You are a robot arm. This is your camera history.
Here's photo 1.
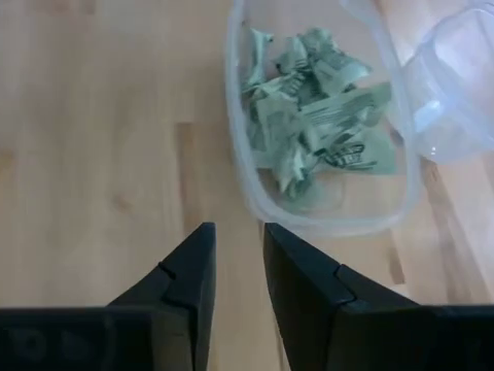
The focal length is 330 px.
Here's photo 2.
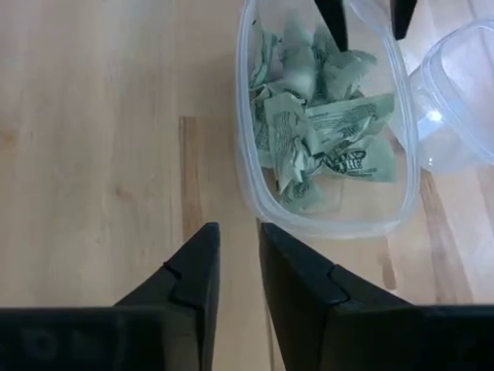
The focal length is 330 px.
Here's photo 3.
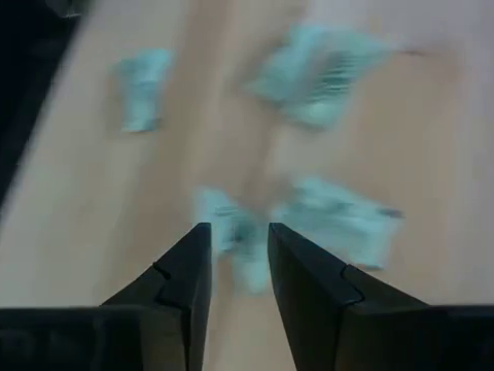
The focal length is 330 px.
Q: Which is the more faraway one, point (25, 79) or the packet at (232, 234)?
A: point (25, 79)
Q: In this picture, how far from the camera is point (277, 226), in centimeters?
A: 10.5 cm
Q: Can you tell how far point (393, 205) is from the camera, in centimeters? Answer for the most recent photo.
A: 17.3 cm
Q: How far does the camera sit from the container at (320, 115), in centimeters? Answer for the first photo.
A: 19.4 cm
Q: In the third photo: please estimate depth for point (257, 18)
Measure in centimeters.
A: 20.3 cm
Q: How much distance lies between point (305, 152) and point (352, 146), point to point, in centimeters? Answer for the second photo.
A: 2.6 cm
